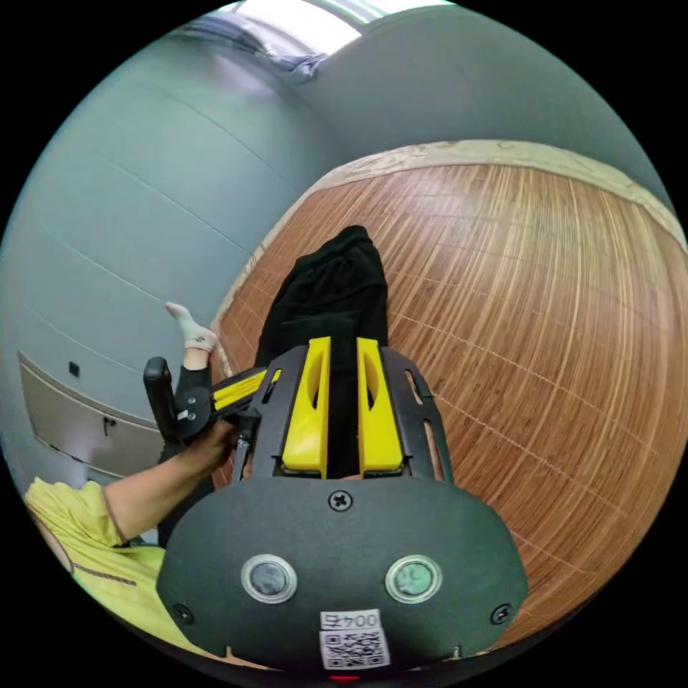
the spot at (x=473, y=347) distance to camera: 151 mm.
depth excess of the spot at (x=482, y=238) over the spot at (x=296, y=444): 110 mm.
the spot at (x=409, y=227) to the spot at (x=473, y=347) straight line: 197 mm.
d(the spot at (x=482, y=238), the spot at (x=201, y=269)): 1249 mm.
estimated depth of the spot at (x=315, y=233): 413 mm.
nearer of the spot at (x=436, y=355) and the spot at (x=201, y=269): The spot at (x=436, y=355).
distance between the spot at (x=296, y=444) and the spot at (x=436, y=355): 148 mm.
